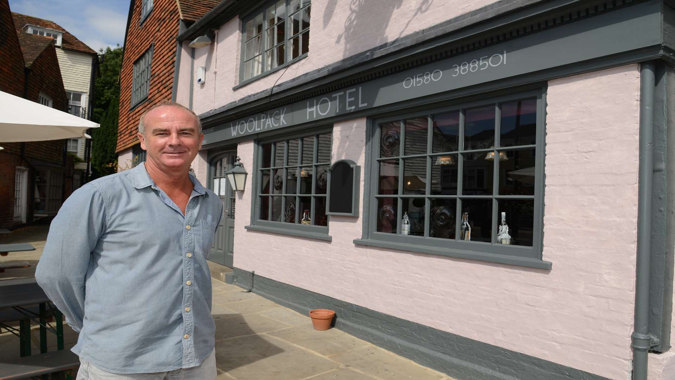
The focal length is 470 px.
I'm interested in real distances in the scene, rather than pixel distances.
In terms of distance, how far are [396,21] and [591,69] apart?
7.80 ft

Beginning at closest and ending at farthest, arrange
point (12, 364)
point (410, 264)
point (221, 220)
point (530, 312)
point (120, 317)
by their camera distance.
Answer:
1. point (120, 317)
2. point (12, 364)
3. point (530, 312)
4. point (410, 264)
5. point (221, 220)

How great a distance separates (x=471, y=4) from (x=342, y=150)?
7.78ft

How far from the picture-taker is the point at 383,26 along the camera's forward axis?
18.2ft

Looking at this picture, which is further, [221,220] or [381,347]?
[221,220]

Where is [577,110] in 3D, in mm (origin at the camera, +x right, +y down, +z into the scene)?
(1871, -622, 3707)

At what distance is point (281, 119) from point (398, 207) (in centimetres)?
279

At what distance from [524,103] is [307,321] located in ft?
12.6

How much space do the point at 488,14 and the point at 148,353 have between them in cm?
381

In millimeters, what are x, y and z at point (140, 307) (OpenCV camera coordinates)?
(-741, 442, 1789)

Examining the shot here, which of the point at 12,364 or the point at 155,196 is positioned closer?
the point at 155,196

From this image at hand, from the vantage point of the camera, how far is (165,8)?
37.8ft

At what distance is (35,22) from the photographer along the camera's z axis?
2692cm

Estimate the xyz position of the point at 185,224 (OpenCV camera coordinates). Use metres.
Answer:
(-0.62, 0.14, 1.94)

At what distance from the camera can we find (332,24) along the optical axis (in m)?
6.41

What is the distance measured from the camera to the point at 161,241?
184 cm

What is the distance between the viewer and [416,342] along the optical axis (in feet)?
16.1

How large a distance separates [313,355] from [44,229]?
1731cm

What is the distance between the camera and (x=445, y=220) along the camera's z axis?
15.9 feet

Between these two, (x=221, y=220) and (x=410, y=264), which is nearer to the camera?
(x=410, y=264)

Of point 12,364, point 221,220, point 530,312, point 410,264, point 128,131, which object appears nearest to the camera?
point 12,364

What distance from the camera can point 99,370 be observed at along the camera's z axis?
178 cm

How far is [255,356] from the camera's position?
4.91m
